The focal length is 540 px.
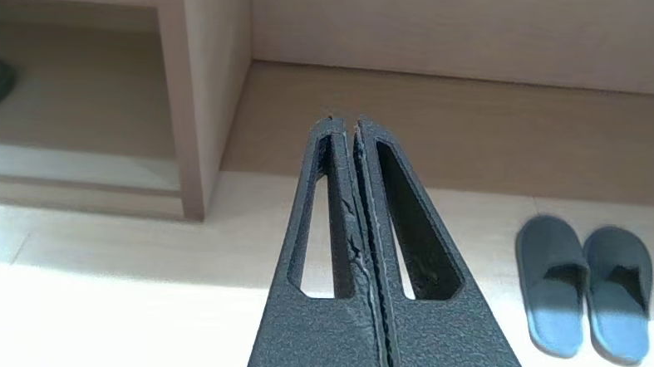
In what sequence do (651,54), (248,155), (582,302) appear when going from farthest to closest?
(651,54), (248,155), (582,302)

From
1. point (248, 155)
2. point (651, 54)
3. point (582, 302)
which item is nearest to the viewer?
point (582, 302)

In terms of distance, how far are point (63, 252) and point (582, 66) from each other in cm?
118.7

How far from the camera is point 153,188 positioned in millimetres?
897

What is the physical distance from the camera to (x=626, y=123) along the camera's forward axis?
1232 millimetres

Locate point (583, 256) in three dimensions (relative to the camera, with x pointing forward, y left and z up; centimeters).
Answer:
(87.8, -41.2, -11.7)

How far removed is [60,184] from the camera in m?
0.894

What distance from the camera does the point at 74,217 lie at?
0.933 metres

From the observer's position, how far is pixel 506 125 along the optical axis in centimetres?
119.8

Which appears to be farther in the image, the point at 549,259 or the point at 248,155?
the point at 248,155

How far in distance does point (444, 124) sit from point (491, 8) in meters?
0.286

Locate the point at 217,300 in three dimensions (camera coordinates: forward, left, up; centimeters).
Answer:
(84.3, 17.2, -18.1)

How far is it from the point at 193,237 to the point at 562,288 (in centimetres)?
61.6

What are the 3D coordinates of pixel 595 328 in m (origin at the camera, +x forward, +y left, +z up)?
(0.842, -0.410, -0.221)

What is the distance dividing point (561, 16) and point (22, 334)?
1211mm

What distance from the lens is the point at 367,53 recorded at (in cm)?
128.2

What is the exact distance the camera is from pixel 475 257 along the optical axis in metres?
0.939

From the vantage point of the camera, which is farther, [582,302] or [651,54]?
[651,54]

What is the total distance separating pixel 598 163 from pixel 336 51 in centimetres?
63.2

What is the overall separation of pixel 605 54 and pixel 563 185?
39.5 cm

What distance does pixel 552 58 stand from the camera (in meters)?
1.263

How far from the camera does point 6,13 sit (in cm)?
121.4

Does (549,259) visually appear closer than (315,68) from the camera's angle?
Yes
